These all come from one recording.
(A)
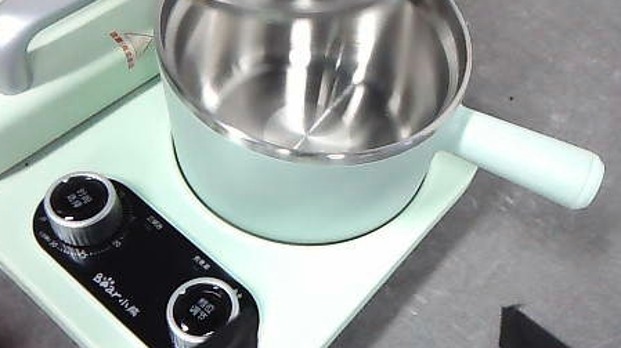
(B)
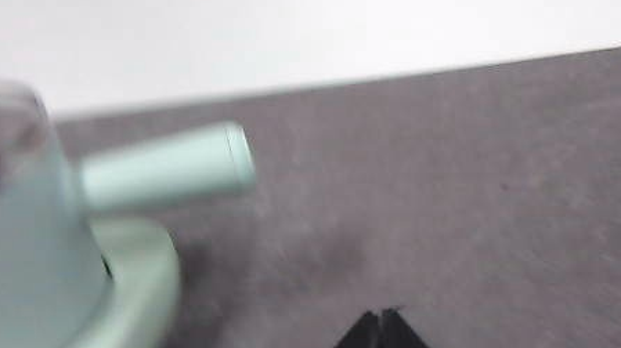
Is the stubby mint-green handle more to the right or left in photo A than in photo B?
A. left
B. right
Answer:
B
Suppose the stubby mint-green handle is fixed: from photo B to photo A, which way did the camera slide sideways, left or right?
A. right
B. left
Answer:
B
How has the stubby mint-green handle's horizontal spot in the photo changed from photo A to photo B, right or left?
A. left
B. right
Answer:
A
